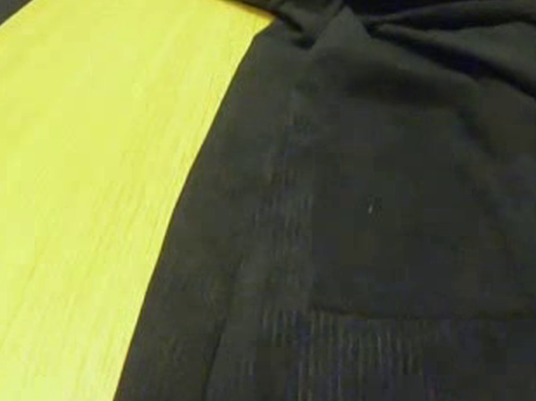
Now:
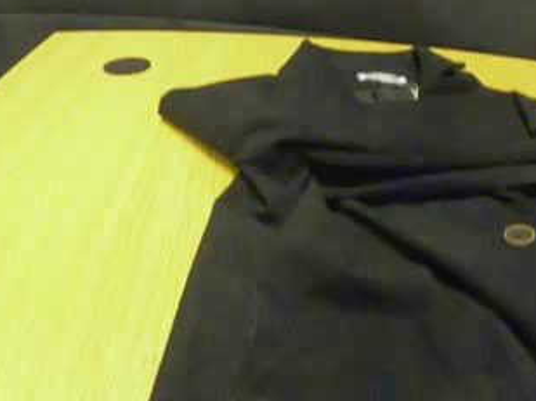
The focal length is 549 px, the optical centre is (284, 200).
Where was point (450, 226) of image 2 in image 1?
[487, 42]
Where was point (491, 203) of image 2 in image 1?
[527, 27]
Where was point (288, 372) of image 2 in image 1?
[326, 150]
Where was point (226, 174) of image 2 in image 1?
[264, 20]
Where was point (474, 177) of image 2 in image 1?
[508, 4]
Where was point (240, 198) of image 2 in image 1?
[277, 31]
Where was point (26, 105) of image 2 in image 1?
[74, 0]
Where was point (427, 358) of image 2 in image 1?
[470, 137]
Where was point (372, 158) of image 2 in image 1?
out of view
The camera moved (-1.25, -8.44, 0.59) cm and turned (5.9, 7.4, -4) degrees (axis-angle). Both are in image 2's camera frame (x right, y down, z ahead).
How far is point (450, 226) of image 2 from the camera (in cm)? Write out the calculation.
Same point in image 1: (487, 42)
Lens distortion: too large to triangulate
Depth ~ 31.7 cm
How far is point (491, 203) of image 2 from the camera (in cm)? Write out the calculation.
Same point in image 1: (527, 27)
Lens distortion: too large to triangulate
Depth ~ 33.8 cm
